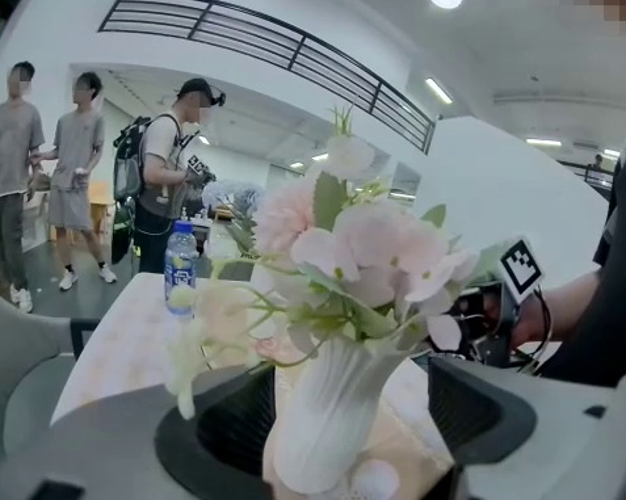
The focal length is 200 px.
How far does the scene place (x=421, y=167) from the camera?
361.2 cm

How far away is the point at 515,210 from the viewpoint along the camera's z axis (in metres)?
1.814

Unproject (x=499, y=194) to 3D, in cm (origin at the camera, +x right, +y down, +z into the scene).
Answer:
(263.9, -87.3, 204.7)

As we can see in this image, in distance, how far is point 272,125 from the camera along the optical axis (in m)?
3.759

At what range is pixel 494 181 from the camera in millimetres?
2134

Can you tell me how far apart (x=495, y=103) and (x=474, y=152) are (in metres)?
3.680

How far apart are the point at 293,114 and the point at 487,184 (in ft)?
10.792

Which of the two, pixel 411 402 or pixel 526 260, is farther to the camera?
pixel 411 402

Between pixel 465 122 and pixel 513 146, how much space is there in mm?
1261

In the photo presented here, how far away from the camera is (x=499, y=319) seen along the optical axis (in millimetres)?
148

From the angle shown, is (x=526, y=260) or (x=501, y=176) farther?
(x=501, y=176)

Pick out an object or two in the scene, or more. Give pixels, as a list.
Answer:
- white ribbed vase (322,417)

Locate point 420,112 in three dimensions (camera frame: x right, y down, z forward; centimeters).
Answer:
(215.4, -303.9, 338.2)

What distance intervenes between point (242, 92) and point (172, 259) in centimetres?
317.2

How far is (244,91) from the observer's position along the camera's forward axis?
239.4cm

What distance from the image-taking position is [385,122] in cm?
322.1

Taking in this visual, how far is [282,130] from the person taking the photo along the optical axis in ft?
12.862

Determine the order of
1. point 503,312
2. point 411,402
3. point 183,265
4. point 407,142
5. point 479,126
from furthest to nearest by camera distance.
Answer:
1. point 407,142
2. point 479,126
3. point 183,265
4. point 411,402
5. point 503,312
